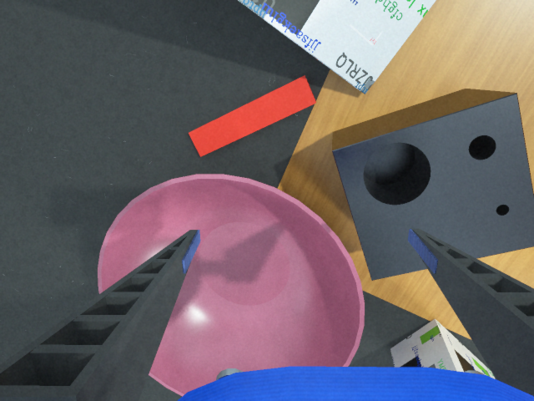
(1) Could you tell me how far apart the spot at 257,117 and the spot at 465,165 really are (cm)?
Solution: 14.2 centimetres
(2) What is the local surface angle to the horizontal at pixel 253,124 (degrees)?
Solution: 0°
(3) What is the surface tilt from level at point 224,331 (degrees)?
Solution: 41°
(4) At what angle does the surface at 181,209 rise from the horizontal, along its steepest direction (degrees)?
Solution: 47°
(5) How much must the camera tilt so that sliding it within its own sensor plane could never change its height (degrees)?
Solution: 21°
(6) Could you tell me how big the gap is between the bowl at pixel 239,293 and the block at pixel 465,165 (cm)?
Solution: 0.7 centimetres
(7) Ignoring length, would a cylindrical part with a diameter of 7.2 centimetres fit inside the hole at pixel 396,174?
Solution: no
